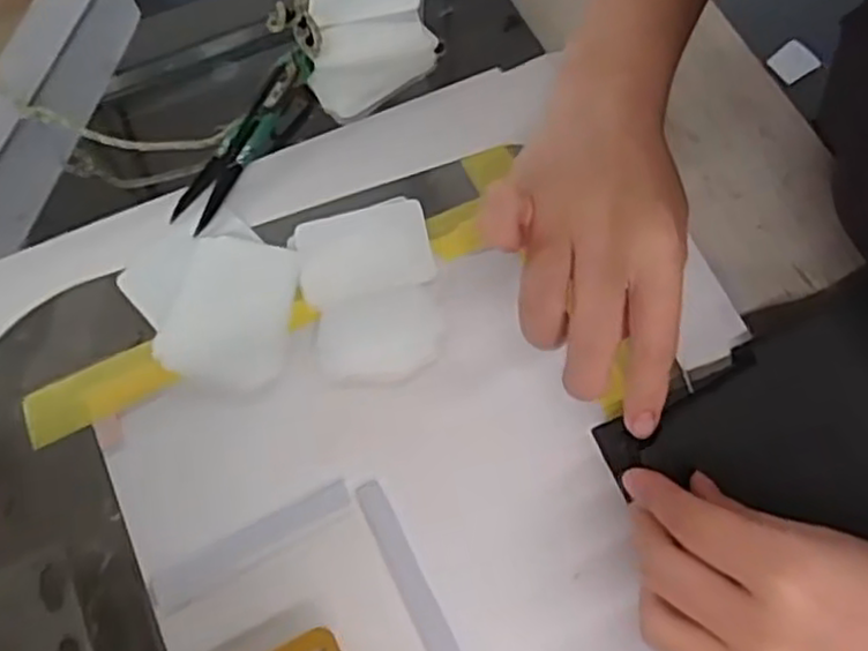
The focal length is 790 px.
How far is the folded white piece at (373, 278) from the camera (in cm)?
36.3
